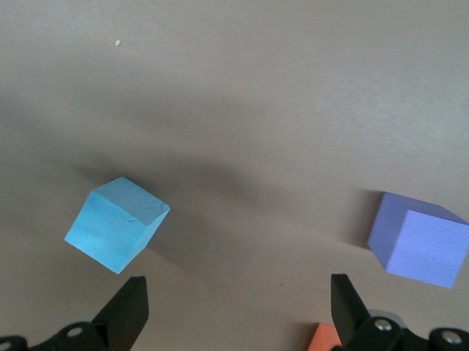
If the picture were reflected across its vertical centre line, is the orange block at (322, 344) then to the right or left of the matte violet cube at (421, 239)? right
With the camera looking straight north, which compass direction, west or east, leads from the matte violet cube at (421, 239) toward the orange block at (322, 344)? west
